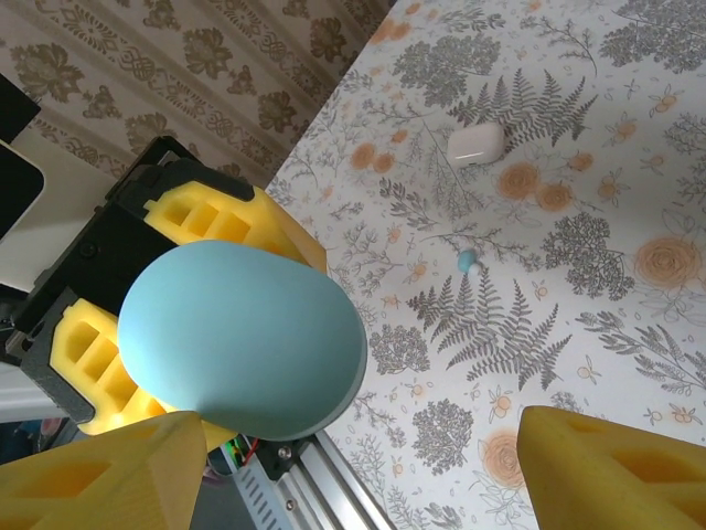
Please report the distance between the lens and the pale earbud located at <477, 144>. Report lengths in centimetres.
44.0
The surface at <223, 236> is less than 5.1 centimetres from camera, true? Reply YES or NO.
NO
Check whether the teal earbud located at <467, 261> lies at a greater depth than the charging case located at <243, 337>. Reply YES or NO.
YES
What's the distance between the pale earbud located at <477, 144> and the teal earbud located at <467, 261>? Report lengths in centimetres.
12.5
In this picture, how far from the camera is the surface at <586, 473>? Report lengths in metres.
0.068
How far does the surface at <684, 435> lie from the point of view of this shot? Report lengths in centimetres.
28.3
